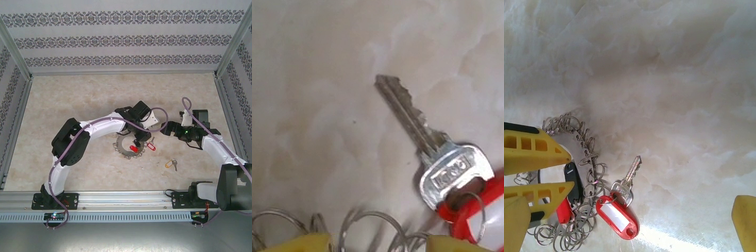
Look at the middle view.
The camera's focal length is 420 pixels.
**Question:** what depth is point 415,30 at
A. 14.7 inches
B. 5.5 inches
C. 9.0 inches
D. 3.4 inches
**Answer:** B. 5.5 inches

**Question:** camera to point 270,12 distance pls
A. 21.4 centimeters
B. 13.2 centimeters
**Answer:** B. 13.2 centimeters

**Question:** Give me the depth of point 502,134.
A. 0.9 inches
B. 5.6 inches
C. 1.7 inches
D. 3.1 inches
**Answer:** B. 5.6 inches

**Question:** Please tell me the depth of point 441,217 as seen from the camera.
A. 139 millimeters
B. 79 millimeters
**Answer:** A. 139 millimeters

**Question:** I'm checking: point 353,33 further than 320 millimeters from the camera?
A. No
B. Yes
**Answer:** A. No

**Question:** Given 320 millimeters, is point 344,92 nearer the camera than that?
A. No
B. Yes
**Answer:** B. Yes

